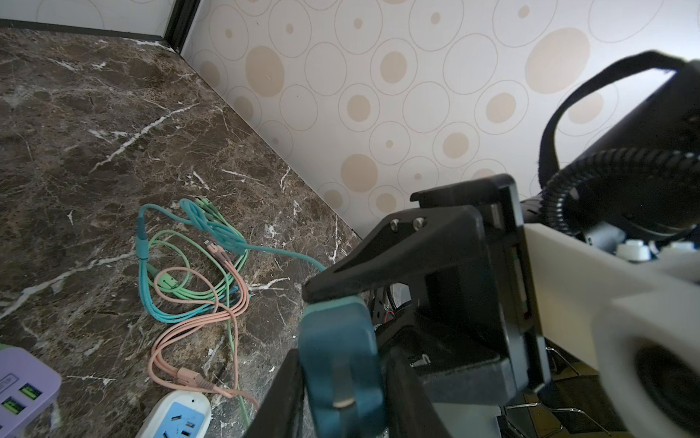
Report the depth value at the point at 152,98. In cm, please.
44.5 centimetres.

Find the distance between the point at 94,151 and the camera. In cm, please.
Around 32.8 centimetres.

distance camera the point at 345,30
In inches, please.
It's roughly 21.5 inches from the lens.

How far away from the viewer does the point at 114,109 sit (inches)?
It's about 14.9 inches away.

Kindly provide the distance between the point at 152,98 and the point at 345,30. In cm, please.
Just about 40.4 centimetres.

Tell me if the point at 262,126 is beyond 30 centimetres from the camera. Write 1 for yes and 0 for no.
1

